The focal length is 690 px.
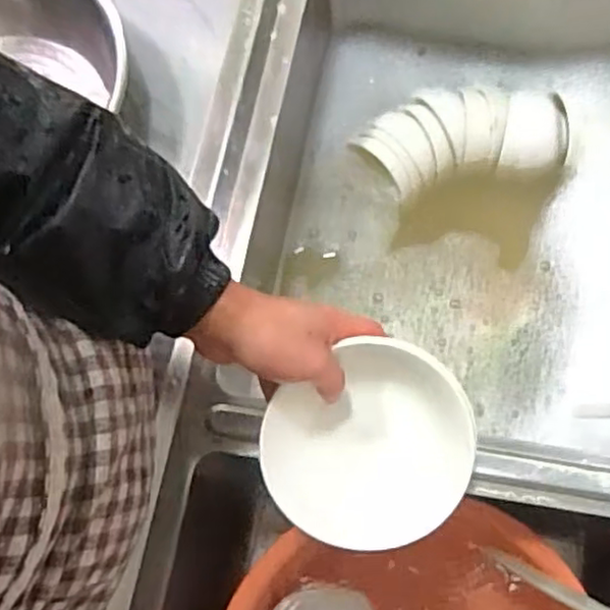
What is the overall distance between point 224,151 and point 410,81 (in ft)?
1.028

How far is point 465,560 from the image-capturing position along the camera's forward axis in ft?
2.117

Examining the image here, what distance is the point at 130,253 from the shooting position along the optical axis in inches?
16.17

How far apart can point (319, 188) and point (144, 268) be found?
1.495 feet

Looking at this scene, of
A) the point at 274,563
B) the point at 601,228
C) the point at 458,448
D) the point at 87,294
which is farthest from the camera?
the point at 601,228

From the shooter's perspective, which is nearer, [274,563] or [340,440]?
[340,440]

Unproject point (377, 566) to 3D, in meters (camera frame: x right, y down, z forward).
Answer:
(0.072, 0.259, 0.659)

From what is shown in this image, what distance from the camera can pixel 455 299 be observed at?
77.8cm

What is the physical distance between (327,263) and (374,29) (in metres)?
0.310

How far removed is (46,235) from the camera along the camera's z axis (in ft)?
1.291

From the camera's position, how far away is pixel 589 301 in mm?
759

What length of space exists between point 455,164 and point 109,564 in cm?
60.2

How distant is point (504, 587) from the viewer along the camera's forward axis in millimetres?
634

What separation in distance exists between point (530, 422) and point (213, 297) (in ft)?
1.407

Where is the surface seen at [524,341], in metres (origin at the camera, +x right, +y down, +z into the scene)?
(0.251, 0.042, 0.754)

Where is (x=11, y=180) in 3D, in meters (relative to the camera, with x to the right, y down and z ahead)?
(-0.146, -0.062, 0.378)

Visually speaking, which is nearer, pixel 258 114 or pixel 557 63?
pixel 258 114

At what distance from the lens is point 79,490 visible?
427 mm

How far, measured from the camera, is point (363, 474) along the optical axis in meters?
0.509

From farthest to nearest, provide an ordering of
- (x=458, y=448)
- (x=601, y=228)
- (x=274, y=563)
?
1. (x=601, y=228)
2. (x=274, y=563)
3. (x=458, y=448)

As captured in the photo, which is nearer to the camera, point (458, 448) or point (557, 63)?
point (458, 448)

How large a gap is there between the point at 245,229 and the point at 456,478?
33.1 cm

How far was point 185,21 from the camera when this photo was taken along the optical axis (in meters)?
1.751
